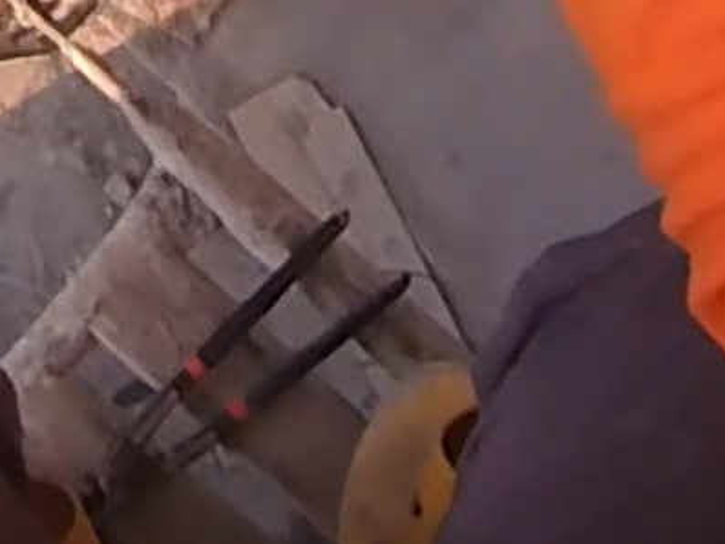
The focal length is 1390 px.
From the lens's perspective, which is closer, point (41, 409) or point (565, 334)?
point (565, 334)

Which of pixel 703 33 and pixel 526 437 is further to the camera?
pixel 526 437

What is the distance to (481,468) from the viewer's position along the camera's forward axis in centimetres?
56.1

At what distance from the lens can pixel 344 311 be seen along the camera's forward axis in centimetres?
79.7

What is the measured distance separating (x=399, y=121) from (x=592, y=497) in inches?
81.44

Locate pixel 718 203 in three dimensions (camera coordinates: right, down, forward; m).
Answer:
(0.086, -0.017, 0.350)

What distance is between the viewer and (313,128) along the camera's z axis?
8.567 feet

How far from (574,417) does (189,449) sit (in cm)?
32.5

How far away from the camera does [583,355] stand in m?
0.522

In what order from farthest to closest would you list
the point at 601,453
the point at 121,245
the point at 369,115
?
the point at 369,115, the point at 121,245, the point at 601,453

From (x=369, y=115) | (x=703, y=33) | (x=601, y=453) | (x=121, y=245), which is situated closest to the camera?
(x=703, y=33)

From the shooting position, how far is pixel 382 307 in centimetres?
79.3

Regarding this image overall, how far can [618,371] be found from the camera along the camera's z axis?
20.19 inches

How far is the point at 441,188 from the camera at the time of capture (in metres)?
2.566

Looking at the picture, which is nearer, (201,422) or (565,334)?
(565,334)

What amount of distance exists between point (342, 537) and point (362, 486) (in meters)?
0.033

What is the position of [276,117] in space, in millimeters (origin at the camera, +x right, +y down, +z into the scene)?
(-161, -290, 2615)

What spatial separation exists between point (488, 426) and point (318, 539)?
28.6 centimetres

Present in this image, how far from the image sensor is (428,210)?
2.595m

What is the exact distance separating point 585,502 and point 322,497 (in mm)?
317

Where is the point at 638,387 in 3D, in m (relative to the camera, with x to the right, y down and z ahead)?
(0.096, 0.041, 0.508)

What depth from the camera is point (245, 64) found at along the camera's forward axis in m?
2.591
